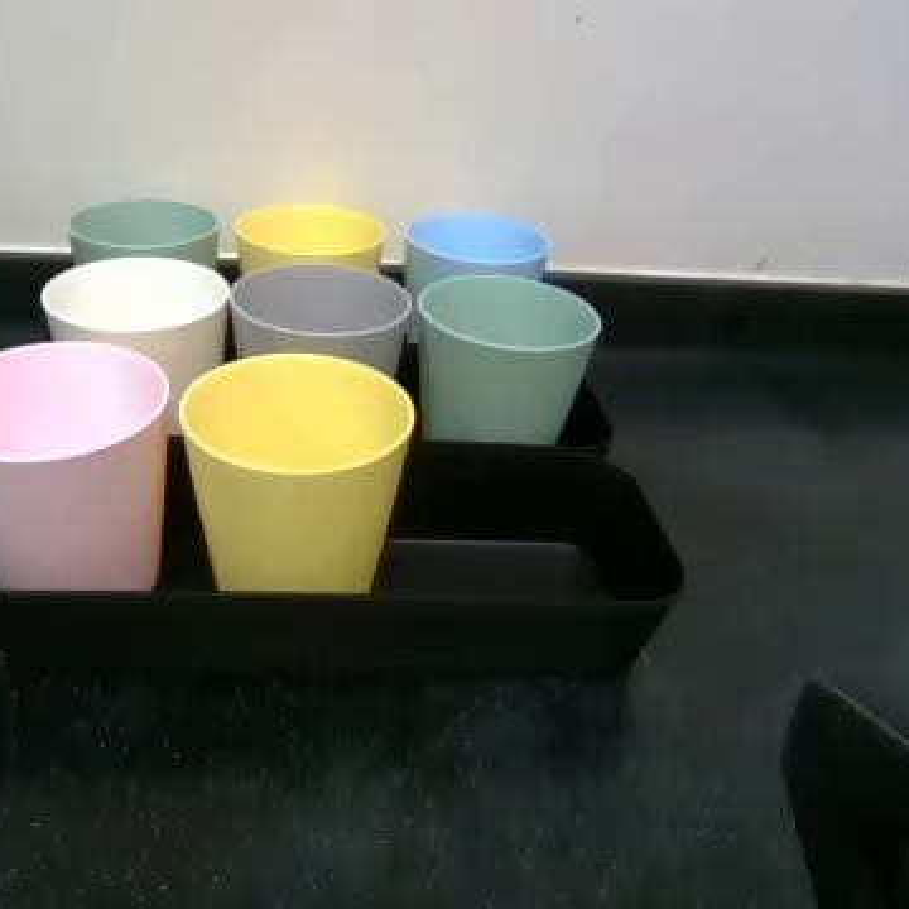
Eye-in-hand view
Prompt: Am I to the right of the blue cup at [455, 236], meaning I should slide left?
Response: no

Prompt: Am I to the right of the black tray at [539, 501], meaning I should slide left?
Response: no

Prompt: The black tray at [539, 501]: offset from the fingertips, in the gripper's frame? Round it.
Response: 0.06 m right / 0.10 m down / 0.23 m forward

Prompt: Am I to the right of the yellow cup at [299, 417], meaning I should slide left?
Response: yes

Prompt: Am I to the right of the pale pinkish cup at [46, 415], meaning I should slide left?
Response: yes

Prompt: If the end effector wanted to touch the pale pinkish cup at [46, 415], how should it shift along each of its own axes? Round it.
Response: 0.12 m left / 0.04 m down / 0.19 m forward

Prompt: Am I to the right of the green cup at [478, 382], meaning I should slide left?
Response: no

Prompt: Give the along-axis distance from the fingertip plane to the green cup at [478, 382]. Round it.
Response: 0.25 m

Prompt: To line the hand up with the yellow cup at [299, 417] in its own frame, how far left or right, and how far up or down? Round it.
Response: 0.03 m left / 0.05 m down

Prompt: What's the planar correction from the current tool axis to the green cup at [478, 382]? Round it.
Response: 0.03 m right / 0.05 m down

